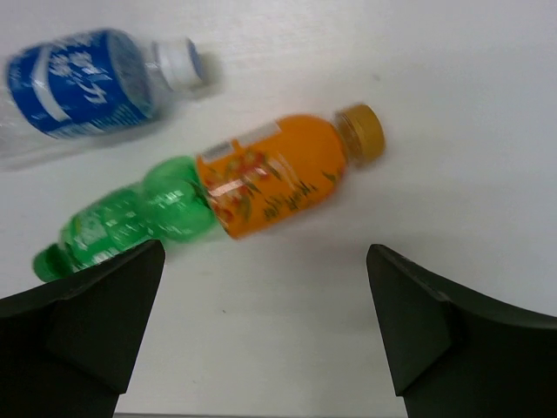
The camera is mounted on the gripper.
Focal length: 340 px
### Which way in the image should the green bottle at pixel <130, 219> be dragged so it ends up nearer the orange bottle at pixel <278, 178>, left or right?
right

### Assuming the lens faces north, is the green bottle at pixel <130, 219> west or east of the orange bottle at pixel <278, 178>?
west

